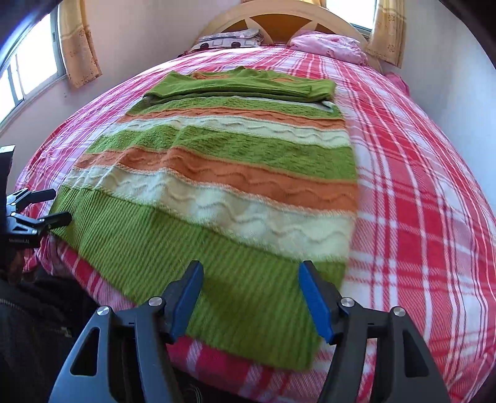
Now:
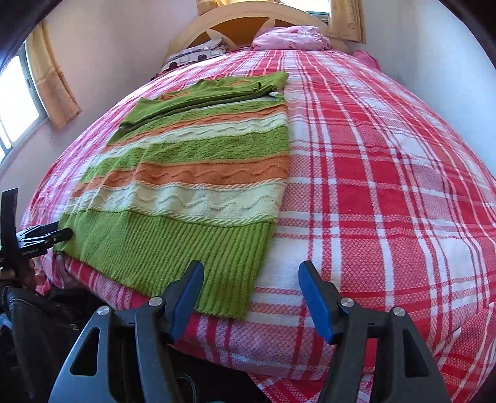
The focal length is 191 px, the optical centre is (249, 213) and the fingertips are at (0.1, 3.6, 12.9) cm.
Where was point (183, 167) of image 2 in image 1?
[232, 167]
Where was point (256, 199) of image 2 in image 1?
[327, 233]
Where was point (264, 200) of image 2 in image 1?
[338, 236]
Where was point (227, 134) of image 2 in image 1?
[286, 138]
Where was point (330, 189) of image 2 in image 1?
[391, 233]
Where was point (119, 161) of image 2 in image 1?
[142, 136]
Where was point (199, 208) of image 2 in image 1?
[255, 228]
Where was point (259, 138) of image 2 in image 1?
[324, 154]
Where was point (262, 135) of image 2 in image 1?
[326, 151]
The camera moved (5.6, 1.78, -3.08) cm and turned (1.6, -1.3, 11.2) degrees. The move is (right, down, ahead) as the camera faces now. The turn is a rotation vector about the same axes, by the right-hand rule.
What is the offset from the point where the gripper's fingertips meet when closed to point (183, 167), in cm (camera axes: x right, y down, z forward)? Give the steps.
Same point in image 1: (232, 167)
Lens distortion: too large to triangulate
Depth by eye ~ 20.3 cm
Right of the camera ~ -7.5 cm
Down from the camera ~ -5.2 cm
Offset = (right, down, depth) - fingertips = (-7.5, -5.2, 20.3) - (0.1, 3.6, 12.9) = (-7.6, -8.8, 7.4) cm
Between the fingers? no
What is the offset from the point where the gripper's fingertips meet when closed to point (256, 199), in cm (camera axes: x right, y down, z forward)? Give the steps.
Same point in image 1: (327, 233)
Lens distortion: small
Without the rotation = (327, 233) rotated by (-1.6, 1.3, -11.2) degrees = (335, 222)
Parallax in x = 335 - 256 = 79 px
Pixels from centre = 335 - 249 = 86 px
Depth = (focal length * move right - pixels from centre * move ahead) / parallax = (191 * 5.6 - 86 * (-3.08)) / 79 = (1069.6 - (-264.88)) / 79 = 1334.48 / 79 = 16.9 cm
Right of the camera = (x - centre x) * depth / focal length = (256 - 249) * 16.9 / 191 = 0.6 cm
Down from the camera = (y - centre y) * depth / focal length = (199 - 213) * 16.9 / 191 = -1.2 cm
Offset = (right, down, depth) - fingertips = (0.6, -1.2, 16.9) - (0.1, 3.6, 12.9) = (0.5, -4.8, 4.0) cm
Between the fingers? no
